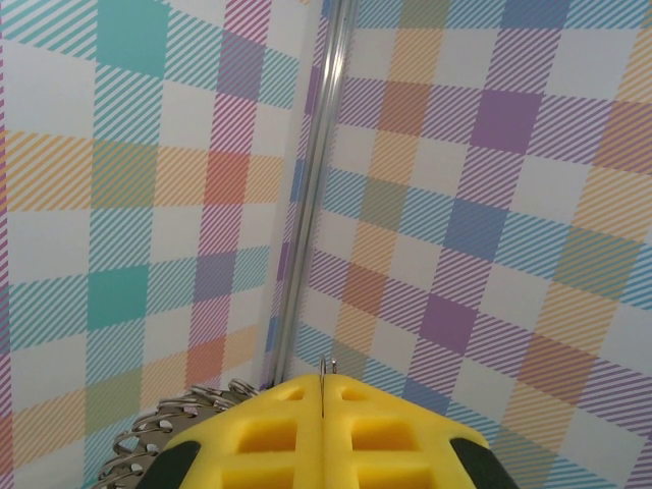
Which one is deeper in the image, the point at column 623, row 268 or the point at column 469, row 108?
The point at column 469, row 108
Estimate depth: the point at column 23, row 91. Give it in centimetres.
About 41 centimetres
Length of the straight line joining the point at column 116, row 173 and the point at column 184, row 339? Give it in centimetres.
About 32 centimetres
What's the depth of the point at column 62, row 47 in this frame? Give it in centimetres.
About 43 centimetres
Report the depth value at the point at column 116, row 173. Give it in centimetres.
About 52 centimetres
Estimate the camera's range to the point at column 598, row 402. Give it in centimetres.
About 59 centimetres
I'd like the distance from the camera to the point at column 184, row 339. Give it in centimetres.
About 70 centimetres
Measure how far the point at column 23, row 91 and the point at column 469, row 108 are from each other. Give it in centimetres.
About 60 centimetres
